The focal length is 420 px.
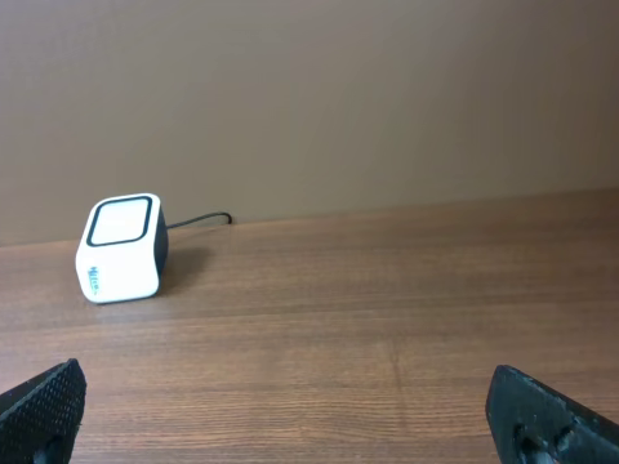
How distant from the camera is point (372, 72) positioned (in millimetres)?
555

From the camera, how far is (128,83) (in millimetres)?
549

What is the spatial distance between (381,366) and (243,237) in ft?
1.020

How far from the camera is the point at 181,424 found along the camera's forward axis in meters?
0.314

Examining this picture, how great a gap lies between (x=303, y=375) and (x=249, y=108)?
1.219 ft

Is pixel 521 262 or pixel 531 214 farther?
pixel 531 214

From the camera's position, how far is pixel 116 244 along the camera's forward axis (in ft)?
1.520

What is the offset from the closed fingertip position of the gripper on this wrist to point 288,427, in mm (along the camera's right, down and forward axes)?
(-10, 109, 211)

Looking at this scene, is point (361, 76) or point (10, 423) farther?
point (361, 76)

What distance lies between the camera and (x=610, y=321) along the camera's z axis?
38.6 centimetres

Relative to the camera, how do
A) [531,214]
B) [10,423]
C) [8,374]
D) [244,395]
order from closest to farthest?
[10,423], [244,395], [8,374], [531,214]

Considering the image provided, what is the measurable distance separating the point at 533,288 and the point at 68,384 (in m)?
0.452

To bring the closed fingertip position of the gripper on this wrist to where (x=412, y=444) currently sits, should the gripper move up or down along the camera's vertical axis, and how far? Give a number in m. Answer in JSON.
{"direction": "down", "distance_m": 0.110}

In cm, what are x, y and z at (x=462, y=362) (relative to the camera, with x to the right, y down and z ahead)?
(12.6, 10.8, 35.3)

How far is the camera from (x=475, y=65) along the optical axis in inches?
21.88

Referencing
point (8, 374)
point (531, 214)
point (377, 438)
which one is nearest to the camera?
point (377, 438)

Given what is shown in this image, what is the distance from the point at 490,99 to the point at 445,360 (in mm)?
385

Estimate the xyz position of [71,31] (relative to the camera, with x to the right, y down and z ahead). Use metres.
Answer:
(-0.306, -0.258, 0.517)

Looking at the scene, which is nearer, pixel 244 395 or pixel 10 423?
pixel 10 423

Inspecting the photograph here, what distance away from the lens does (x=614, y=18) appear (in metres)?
0.538

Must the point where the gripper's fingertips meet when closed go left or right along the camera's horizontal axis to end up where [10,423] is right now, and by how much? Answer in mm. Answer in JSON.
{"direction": "left", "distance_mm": 45}

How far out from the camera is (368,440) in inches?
11.54

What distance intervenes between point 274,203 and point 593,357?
42.9 cm

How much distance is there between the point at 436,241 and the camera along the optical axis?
0.542m

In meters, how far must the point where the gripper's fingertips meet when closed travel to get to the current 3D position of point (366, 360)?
0.285

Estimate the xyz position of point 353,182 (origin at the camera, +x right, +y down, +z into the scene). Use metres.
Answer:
(0.065, -0.073, 0.624)

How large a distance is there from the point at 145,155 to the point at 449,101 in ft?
1.424
